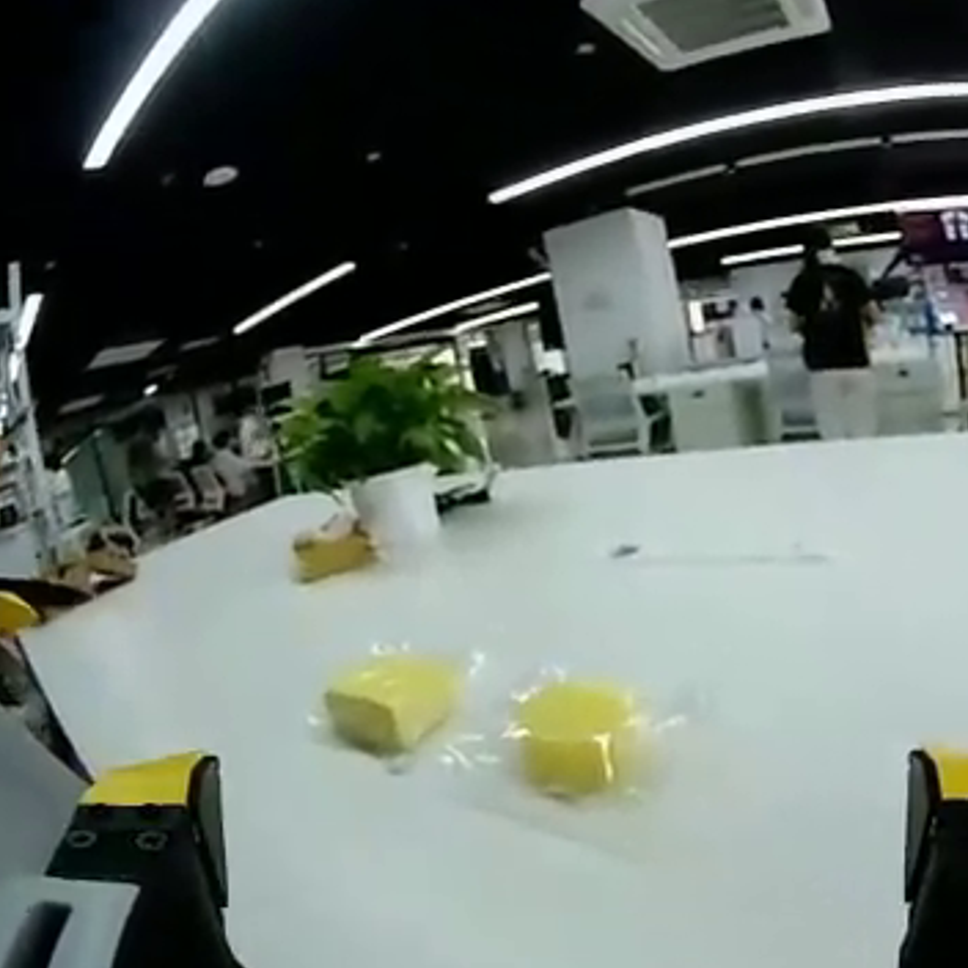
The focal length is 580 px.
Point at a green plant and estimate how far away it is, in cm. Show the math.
Pixel: (383, 419)
Edge pixels: (372, 359), (392, 470)
Apparent size = √((392 − 372)² + (470 − 359)²) = 113 px
Physical size ≈ 18.5 cm
Distance from the camera = focal length × physical size / apparent size = 580 × 18.5 / 113 = 95.0 cm
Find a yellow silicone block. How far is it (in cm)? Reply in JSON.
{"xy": [389, 702], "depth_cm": 37.8}
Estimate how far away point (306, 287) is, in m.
4.963
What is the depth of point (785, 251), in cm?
553.4
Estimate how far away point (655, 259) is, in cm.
564.8
